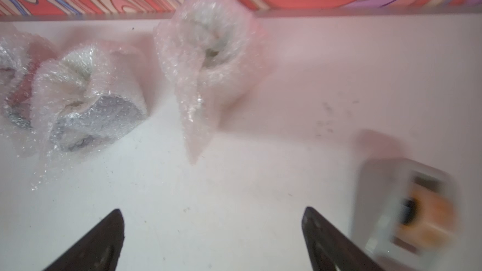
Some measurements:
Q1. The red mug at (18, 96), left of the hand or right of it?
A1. Left

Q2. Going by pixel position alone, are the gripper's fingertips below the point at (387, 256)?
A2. No

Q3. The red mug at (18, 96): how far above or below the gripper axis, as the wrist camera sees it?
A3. Up by 0.4 inches

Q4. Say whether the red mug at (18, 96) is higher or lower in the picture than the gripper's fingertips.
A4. Higher

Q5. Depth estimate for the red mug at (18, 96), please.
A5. Roughly 8.3 inches

